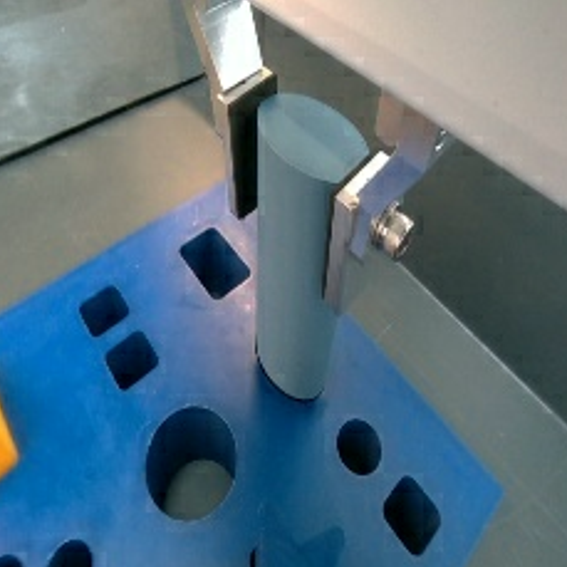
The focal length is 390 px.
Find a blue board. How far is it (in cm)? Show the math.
Pixel: (157, 355)
Edge pixels: (6, 408), (432, 408)
Size in the image = 432 − 6 = 426 px
True size ≈ 21.8 cm
Distance from the camera = focal length × true size ÷ size in the image = 390 × 21.8 ÷ 426 = 20.0 cm
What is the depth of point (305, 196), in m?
0.124
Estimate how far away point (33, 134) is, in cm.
36.1
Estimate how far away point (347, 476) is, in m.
0.186
